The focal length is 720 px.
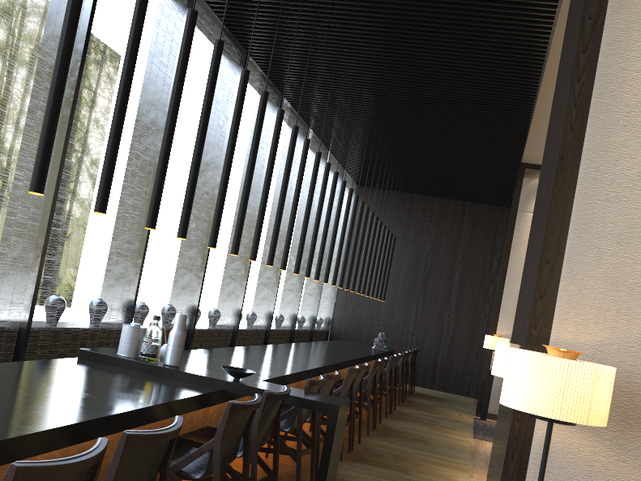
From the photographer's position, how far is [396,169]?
514 inches

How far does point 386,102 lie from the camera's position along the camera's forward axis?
9.00 m

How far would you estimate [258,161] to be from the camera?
9255 mm

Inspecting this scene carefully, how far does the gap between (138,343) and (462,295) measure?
10761 millimetres

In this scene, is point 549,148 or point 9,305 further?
point 9,305

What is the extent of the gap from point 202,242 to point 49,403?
491cm

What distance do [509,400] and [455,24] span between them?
15.1ft

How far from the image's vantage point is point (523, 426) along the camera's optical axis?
2.87 metres

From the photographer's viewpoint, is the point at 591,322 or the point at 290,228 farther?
the point at 290,228

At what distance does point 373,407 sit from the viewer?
8.26 m

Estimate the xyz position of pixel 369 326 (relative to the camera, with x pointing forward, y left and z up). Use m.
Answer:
(15.00, -1.04, -1.81)

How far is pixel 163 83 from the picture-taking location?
261 inches

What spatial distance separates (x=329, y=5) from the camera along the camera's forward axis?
6424 mm

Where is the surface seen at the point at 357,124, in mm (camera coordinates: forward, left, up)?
(10324, -532, 1650)

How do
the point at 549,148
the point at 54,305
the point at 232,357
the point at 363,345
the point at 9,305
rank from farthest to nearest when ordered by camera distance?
the point at 363,345, the point at 232,357, the point at 54,305, the point at 9,305, the point at 549,148

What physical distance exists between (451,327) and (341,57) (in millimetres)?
8262

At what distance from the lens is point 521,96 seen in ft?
25.7

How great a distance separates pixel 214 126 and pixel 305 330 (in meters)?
6.03

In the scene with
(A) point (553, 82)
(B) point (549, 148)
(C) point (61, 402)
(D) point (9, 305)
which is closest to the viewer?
(C) point (61, 402)

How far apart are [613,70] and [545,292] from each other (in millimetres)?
949

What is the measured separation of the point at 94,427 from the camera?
2981 millimetres

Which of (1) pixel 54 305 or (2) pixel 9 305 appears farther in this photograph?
(1) pixel 54 305

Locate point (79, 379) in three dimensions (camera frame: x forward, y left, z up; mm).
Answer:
(3875, 1311, -755)
